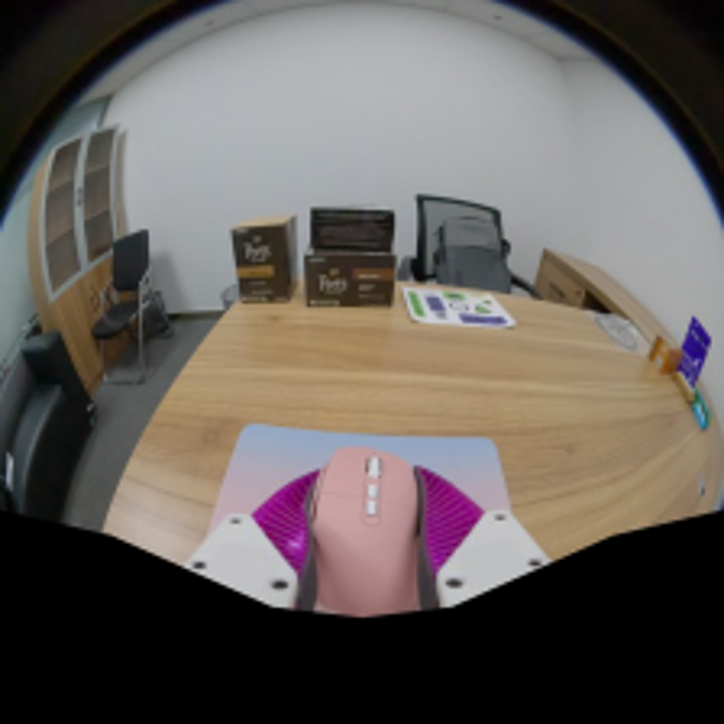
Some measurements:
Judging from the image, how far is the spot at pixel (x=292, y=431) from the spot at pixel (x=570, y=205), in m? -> The distance is about 2.105 m.
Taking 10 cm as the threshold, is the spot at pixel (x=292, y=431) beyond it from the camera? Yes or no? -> Yes
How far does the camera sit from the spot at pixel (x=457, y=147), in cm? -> 119.7 cm from the camera.
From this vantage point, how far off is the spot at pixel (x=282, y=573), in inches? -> About 2.4 in.
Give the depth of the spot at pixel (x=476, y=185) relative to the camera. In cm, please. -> Somewhere near 133.3 cm.
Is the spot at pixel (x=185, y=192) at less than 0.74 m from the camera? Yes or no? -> No
